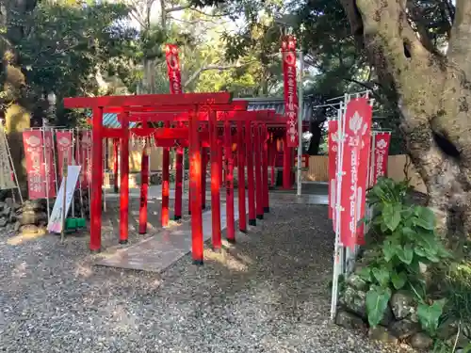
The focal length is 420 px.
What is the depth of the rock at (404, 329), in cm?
364.5
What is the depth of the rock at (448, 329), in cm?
351.4
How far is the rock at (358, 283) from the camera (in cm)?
396.9
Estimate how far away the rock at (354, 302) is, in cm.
390.2
